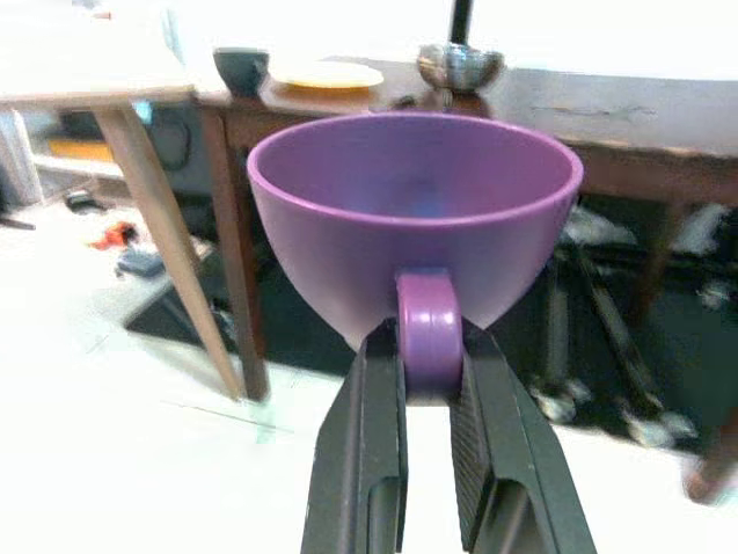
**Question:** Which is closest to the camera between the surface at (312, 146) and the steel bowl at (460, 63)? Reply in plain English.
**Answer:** the surface at (312, 146)

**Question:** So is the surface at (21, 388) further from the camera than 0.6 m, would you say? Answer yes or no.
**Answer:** Yes.

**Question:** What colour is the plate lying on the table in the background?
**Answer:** The plate is yellow.

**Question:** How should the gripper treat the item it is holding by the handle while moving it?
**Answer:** Keep a firm grip on the handle and hold it upright so that anything inside doesn't spill.

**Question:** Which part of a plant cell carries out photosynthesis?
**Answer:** The chloroplast

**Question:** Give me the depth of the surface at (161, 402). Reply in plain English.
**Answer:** 1.020 m, roughly.

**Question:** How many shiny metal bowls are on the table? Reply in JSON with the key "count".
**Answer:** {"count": 1}

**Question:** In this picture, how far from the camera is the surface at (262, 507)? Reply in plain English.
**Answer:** It's about 0.817 m away.

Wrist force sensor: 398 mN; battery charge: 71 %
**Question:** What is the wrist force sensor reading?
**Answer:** The wrist force sensor reads 398 mN.

